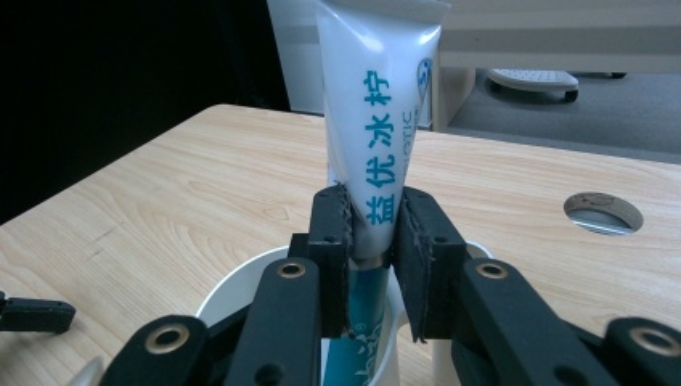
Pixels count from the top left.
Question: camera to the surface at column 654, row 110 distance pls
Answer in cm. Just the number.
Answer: 137.6

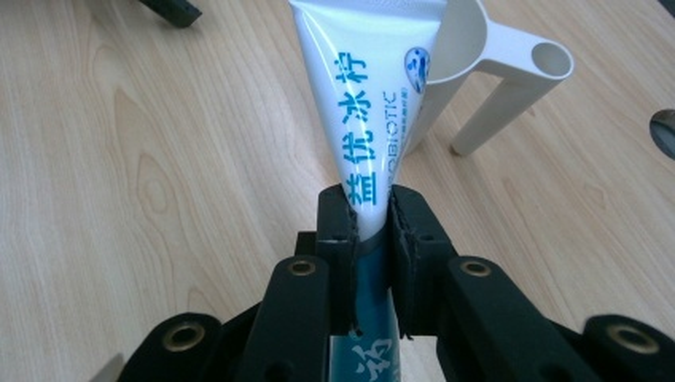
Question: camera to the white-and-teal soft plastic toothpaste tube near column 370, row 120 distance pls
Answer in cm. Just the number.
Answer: 8.8

